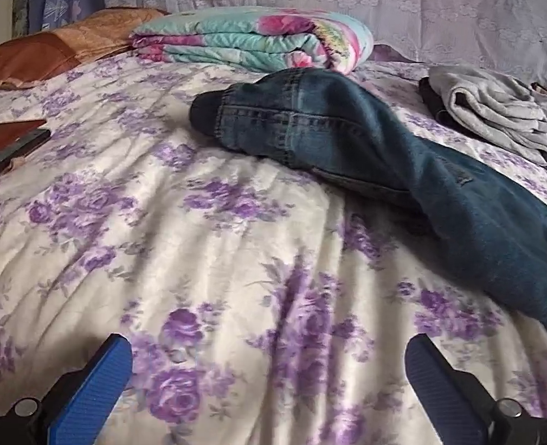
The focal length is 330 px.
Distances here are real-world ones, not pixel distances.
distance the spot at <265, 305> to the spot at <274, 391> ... 38 millimeters
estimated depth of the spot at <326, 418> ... 114 millimeters
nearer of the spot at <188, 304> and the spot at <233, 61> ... The spot at <188, 304>
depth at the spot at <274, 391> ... 120 millimeters
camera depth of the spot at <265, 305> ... 143 millimeters
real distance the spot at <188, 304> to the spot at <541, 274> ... 197 millimeters
